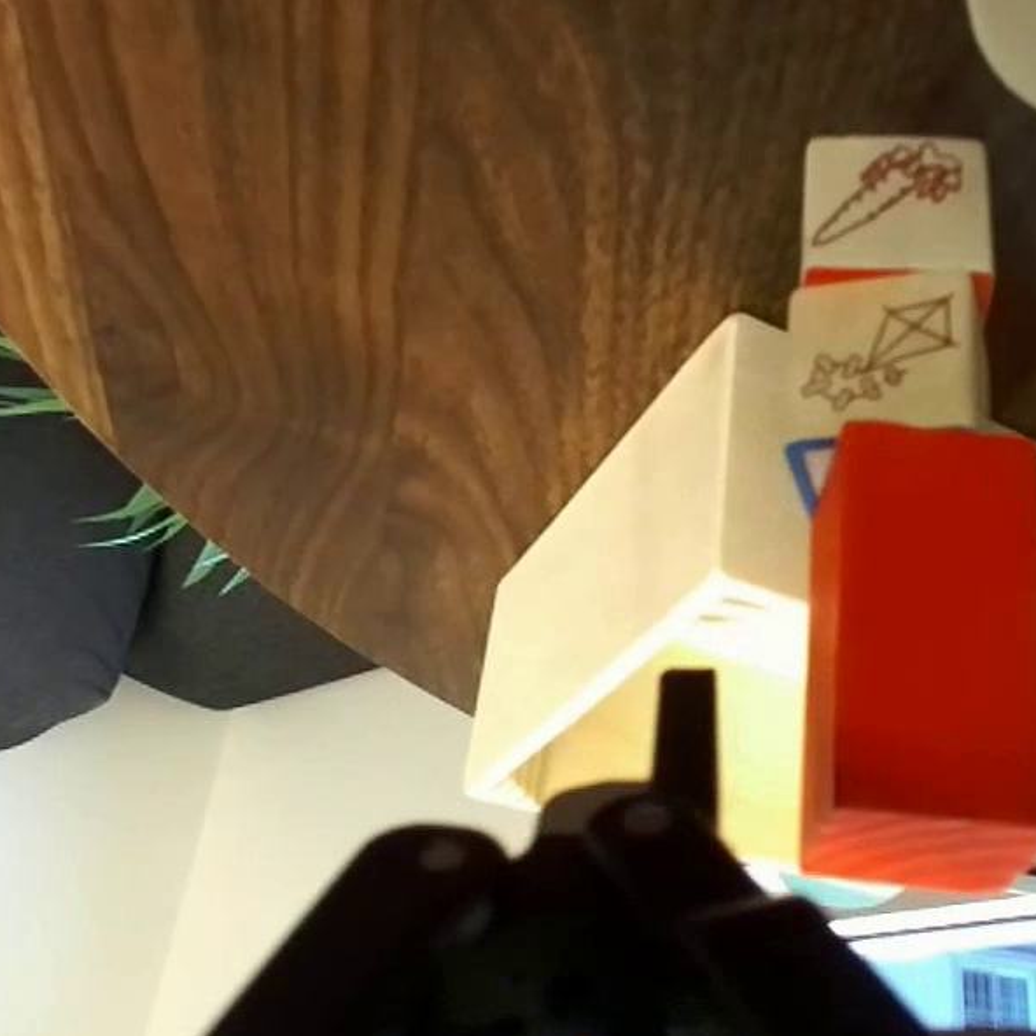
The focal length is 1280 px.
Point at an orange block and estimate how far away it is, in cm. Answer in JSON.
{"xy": [933, 788], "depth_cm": 15.7}
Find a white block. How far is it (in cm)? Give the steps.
Position in the image: (895, 184)
Endpoints: (803, 208), (988, 206)
Apparent size = √((988 - 803)² + (208 - 206)²) = 185 px
True size ≈ 3.0 cm
Distance = focal length × true size / apparent size = 1280 × 3.0 / 185 = 20.8 cm
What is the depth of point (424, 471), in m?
0.312
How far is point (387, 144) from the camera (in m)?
0.224
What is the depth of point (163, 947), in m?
1.537
